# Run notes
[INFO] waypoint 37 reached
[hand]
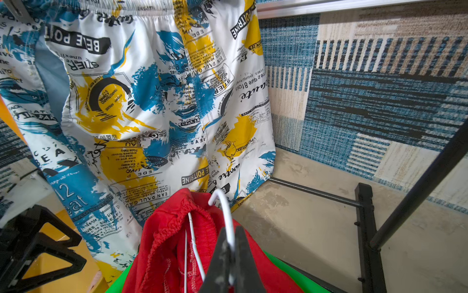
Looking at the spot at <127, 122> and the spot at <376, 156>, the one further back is the spot at <376, 156>.
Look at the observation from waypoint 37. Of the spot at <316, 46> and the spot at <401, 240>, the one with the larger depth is the spot at <316, 46>.
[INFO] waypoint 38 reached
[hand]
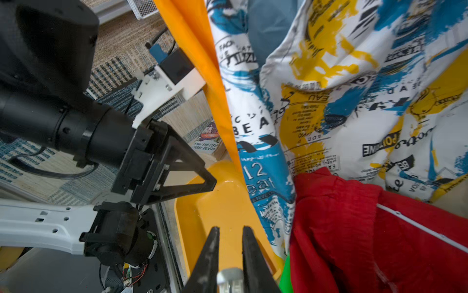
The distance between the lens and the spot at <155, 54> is 7.2 inches.
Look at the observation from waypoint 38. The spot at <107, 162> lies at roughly 6.9 inches from the camera.
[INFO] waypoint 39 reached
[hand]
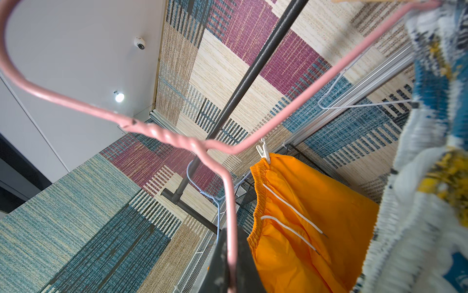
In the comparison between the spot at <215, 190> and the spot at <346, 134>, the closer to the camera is the spot at <346, 134>.
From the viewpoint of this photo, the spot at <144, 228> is 24.3 inches away.
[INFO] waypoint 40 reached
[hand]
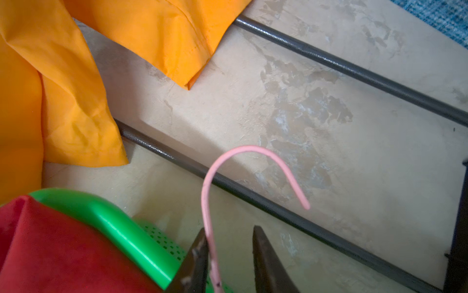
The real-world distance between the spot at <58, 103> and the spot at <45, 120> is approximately 1.5 inches.
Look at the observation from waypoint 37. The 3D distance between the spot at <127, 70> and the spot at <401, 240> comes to 22.6 inches.
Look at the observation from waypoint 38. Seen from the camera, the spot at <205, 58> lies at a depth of 6.2 inches.
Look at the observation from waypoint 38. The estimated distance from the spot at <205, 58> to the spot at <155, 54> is 2.7 inches.
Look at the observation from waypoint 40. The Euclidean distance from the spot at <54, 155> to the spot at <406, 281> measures 15.7 inches.
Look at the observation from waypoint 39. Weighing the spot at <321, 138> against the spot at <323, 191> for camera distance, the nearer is the spot at <323, 191>.
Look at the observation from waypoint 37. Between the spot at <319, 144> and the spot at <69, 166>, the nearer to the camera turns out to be the spot at <69, 166>.
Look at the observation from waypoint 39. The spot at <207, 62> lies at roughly 21.4 inches from the camera.
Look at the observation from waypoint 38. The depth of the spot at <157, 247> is 15.1 inches.
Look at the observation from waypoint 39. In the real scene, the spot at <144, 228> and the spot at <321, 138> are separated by 27.6 inches, point to point.
